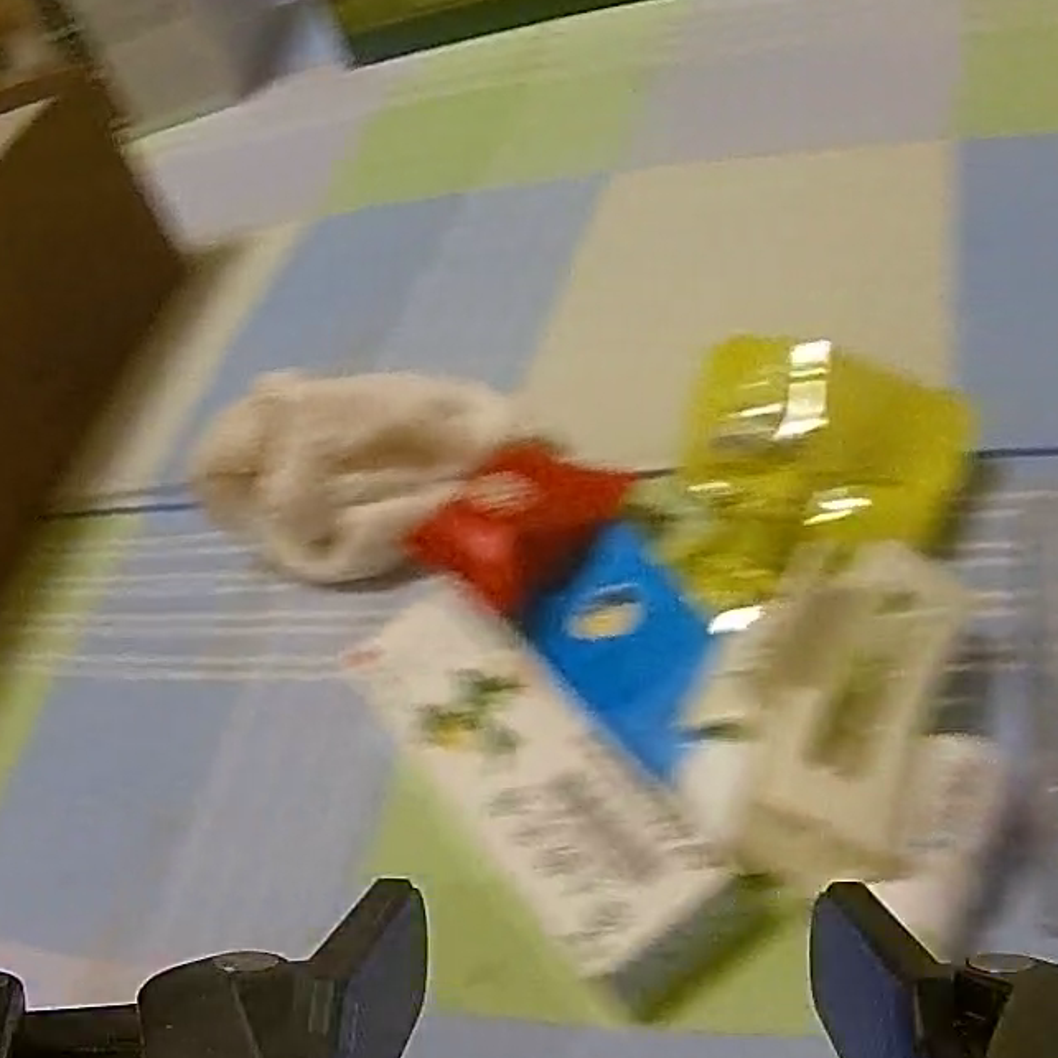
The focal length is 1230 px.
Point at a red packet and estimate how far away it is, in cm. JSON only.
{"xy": [524, 519], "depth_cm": 33.9}
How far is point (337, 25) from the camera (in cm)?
61.3
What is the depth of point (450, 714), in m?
0.309
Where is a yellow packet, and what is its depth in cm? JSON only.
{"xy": [818, 445], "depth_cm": 33.1}
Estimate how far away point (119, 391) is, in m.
0.498
